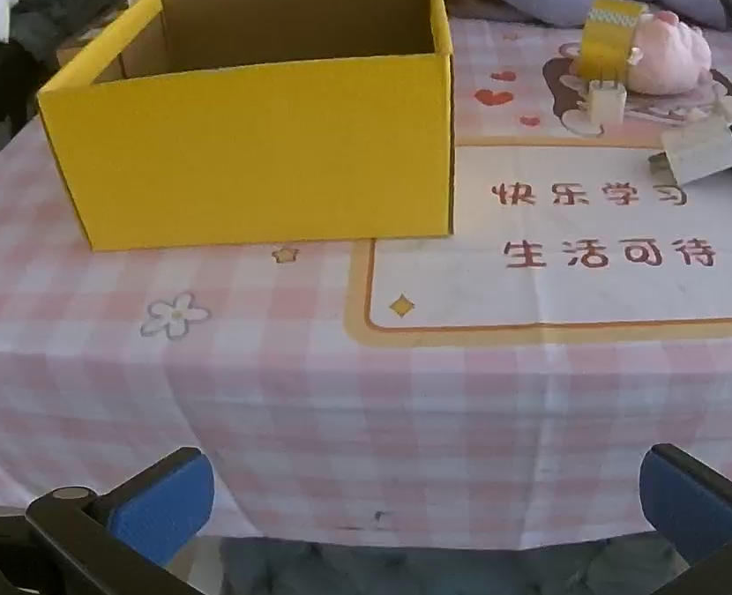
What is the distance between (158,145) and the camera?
357 millimetres

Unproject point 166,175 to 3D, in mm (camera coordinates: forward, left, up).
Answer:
(372, 118, 71)

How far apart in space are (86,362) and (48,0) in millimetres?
608

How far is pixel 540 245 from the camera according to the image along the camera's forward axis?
15.15 inches

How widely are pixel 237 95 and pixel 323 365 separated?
0.15 meters

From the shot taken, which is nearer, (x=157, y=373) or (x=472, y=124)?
(x=157, y=373)

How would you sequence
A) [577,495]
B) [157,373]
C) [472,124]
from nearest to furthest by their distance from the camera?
[157,373] < [577,495] < [472,124]

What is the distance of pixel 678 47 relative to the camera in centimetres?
47.7

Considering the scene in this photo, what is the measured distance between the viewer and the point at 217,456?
15.29 inches

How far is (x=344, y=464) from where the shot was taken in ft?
1.24

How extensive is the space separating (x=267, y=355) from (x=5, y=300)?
196 mm

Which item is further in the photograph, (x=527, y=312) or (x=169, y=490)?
(x=527, y=312)

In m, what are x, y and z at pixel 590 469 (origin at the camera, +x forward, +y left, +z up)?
(0.358, -0.129, -0.100)

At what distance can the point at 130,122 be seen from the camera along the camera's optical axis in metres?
0.35

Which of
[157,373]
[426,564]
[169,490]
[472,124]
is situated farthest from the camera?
[426,564]

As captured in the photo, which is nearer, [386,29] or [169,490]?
[169,490]

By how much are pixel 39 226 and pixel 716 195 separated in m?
0.49

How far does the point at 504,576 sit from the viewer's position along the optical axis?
0.89m

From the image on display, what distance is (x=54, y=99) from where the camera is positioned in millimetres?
339

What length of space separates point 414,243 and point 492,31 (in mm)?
373

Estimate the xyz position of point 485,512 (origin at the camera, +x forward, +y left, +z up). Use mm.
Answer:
(400, -74, -137)

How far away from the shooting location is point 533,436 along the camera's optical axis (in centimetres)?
34.0

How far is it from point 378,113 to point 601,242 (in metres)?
0.16
